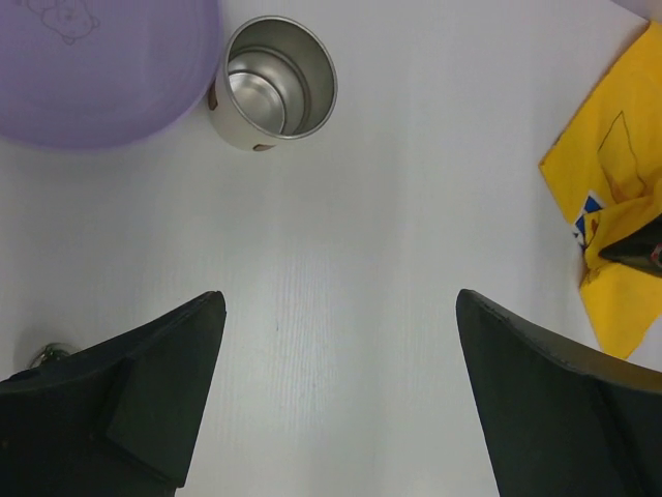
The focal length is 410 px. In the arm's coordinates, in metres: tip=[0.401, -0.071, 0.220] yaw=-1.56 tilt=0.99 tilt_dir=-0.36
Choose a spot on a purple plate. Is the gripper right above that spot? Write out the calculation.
Purple plate: at (99, 72)
Where the gripper would land: (222, 278)
Error right in the picture ≈ -0.087 m
Error up in the picture ≈ 0.146 m
Picture right, in the arm's axes = (cos(yaw), sin(yaw)) = (cos(-1.56), sin(-1.56)) = (0.011, -1.000)
Picture up, in the arm's axes = (-sin(yaw), cos(yaw)) = (1.000, 0.011)
Move = error right × picture right + error up × picture up = -0.087 × (0.011, -1.000) + 0.146 × (1.000, 0.011) = (0.145, 0.089) m
Goal = tip + move = (0.401, -0.071) + (0.145, 0.089) = (0.546, 0.018) m
Distance to move = √(0.145² + 0.089²) = 0.170 m
Lined up (within 0.02 m)? 0.170 ≥ 0.02, so no
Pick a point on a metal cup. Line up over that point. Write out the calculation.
Metal cup: at (274, 90)
Where the gripper would land: (222, 278)
Error right in the picture ≈ 0.041 m
Error up in the picture ≈ 0.158 m
Picture right, in the arm's axes = (cos(yaw), sin(yaw)) = (cos(-1.56), sin(-1.56)) = (0.011, -1.000)
Picture up, in the arm's axes = (-sin(yaw), cos(yaw)) = (1.000, 0.011)
Move = error right × picture right + error up × picture up = 0.041 × (0.011, -1.000) + 0.158 × (1.000, 0.011) = (0.158, -0.039) m
Goal = tip + move = (0.401, -0.071) + (0.158, -0.039) = (0.559, -0.110) m
Distance to move = √(0.158² + (-0.039)²) = 0.163 m
Lined up to begin with (within 0.02 m)? 0.163 ≥ 0.02, so no
